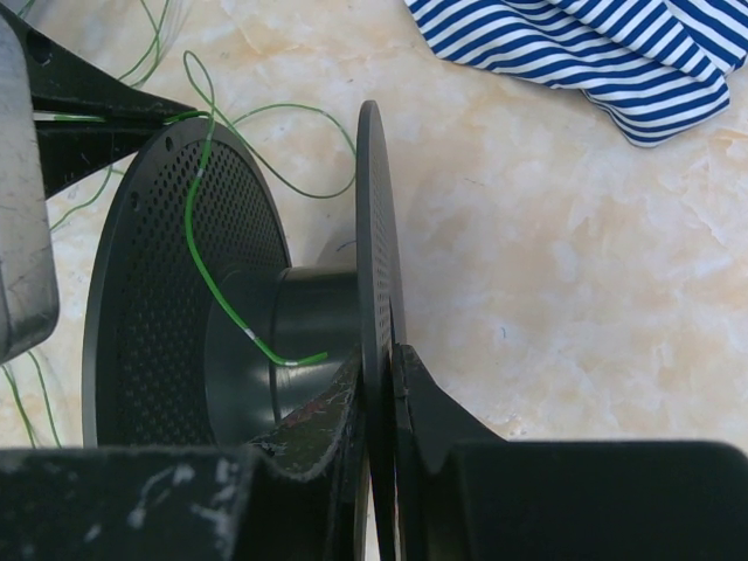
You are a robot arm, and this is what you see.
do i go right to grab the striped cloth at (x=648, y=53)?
Yes

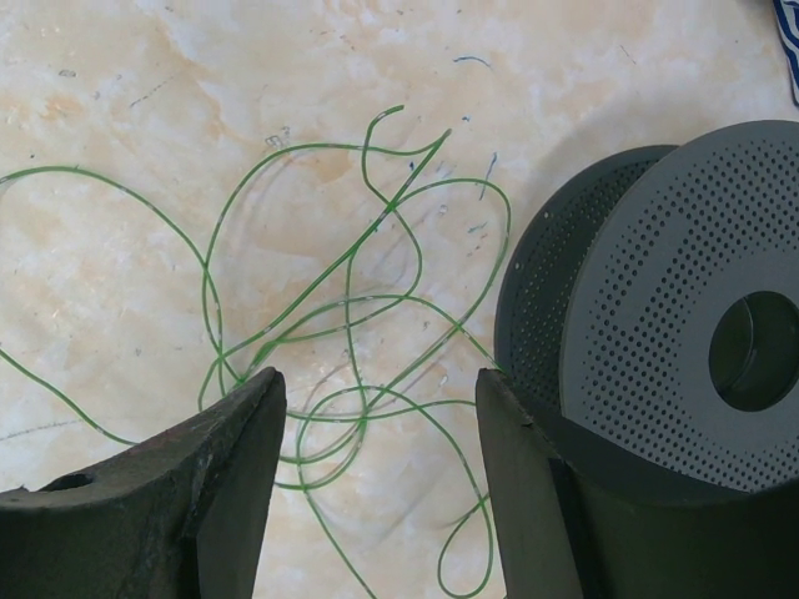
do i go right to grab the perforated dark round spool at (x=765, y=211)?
Yes

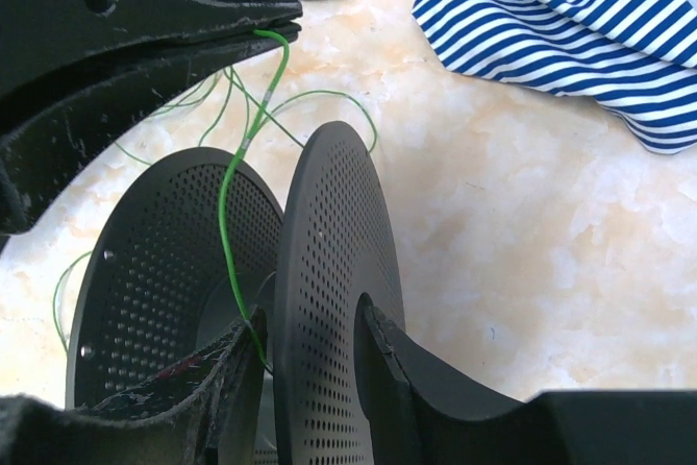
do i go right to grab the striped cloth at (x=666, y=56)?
Yes

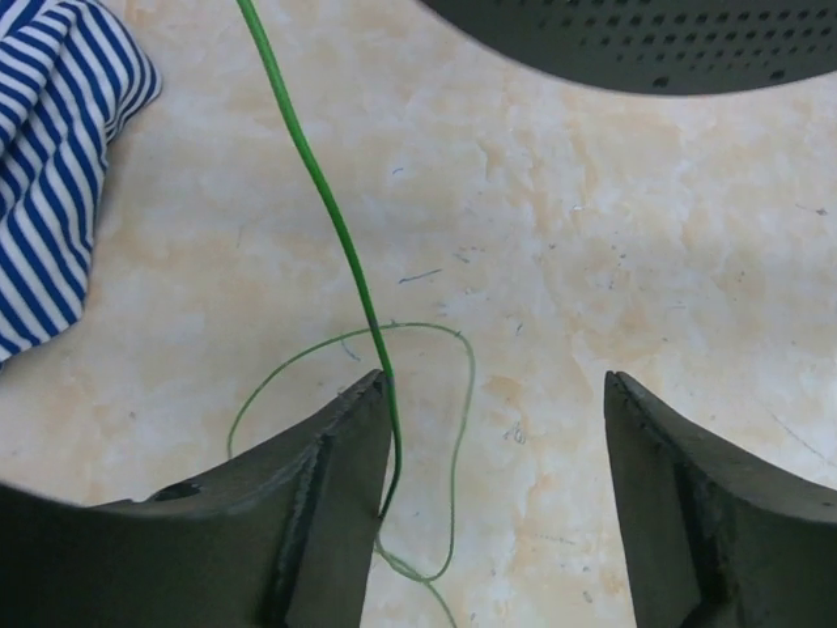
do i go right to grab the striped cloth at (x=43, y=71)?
No

